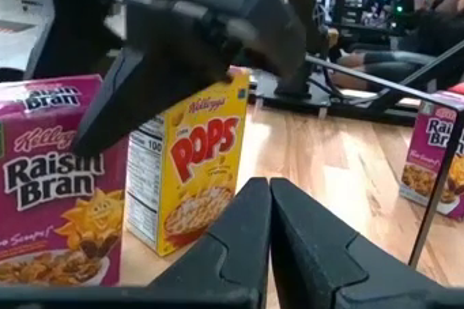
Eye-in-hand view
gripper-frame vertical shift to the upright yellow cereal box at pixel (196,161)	7.3 centimeters down
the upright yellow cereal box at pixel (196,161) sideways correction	3.6 centimeters to the left
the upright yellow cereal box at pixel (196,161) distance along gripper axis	18.1 centimeters
